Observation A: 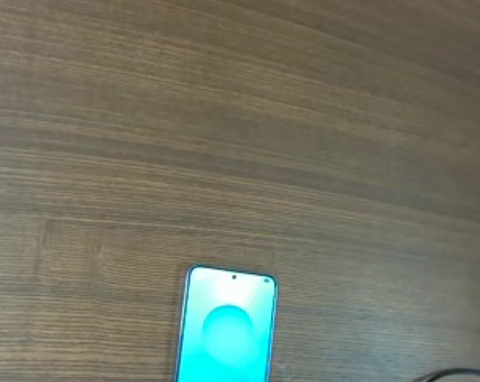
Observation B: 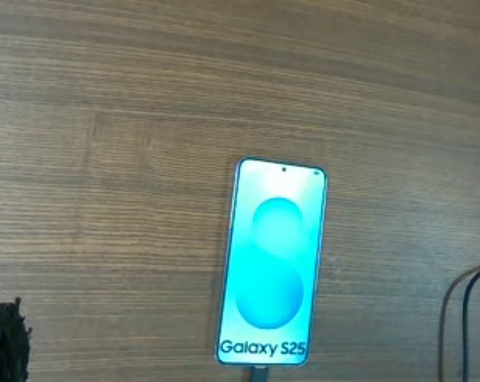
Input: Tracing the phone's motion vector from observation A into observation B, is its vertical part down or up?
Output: up
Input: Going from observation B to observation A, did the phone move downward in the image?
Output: yes
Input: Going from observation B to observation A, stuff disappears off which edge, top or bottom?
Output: bottom
